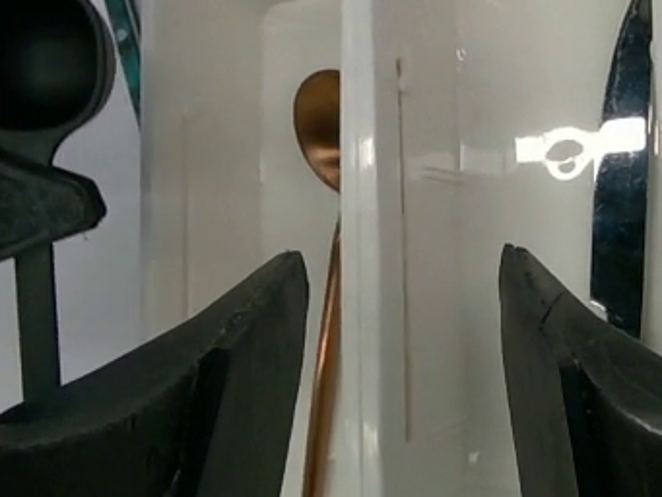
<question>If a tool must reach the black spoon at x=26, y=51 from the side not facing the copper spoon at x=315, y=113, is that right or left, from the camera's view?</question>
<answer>Left</answer>
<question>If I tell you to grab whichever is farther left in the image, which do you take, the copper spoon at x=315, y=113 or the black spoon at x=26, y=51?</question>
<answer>The black spoon</answer>
